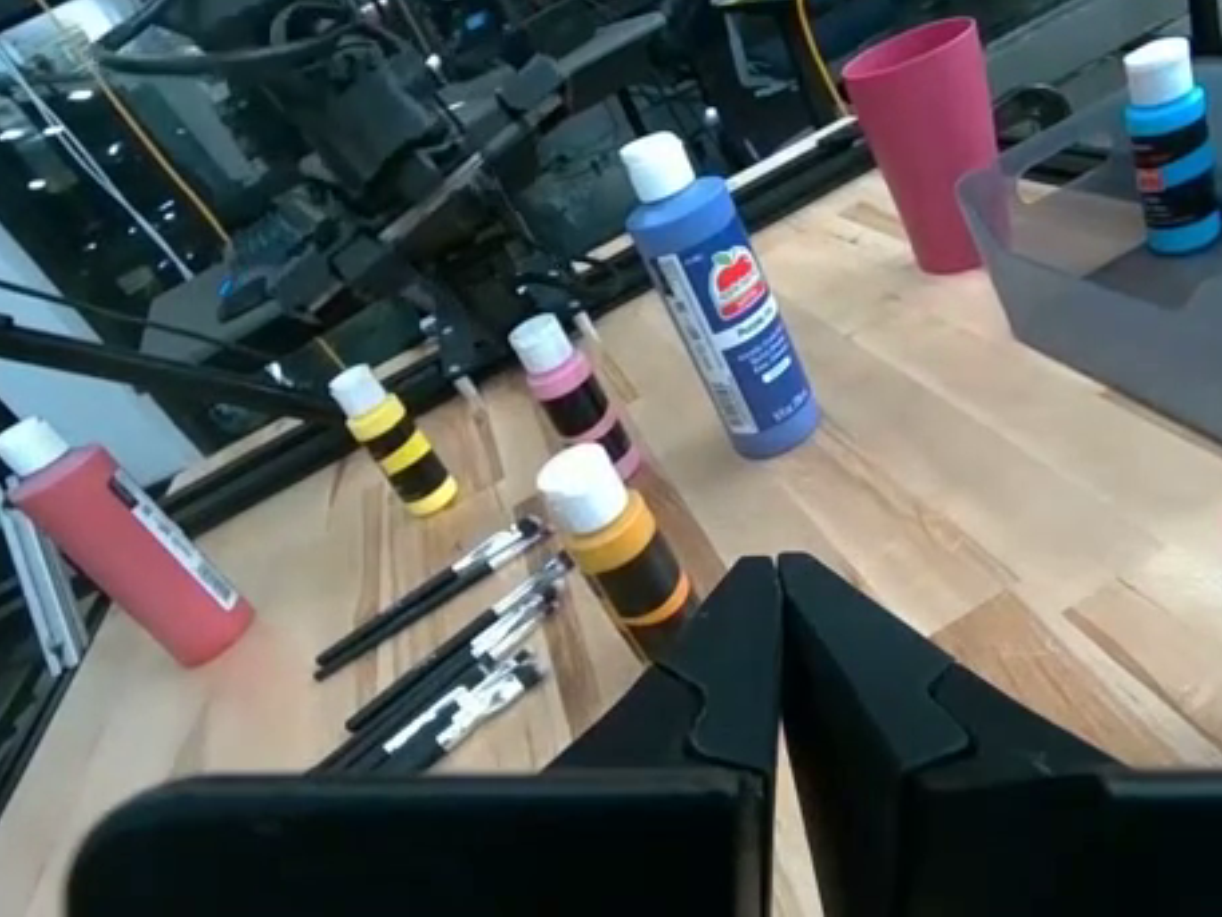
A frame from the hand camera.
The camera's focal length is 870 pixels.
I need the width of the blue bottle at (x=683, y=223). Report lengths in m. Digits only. 0.05
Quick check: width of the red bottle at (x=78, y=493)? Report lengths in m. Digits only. 0.05
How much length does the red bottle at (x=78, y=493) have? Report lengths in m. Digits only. 0.16
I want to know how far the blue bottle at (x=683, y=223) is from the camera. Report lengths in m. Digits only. 0.38
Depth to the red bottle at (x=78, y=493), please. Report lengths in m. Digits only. 0.46
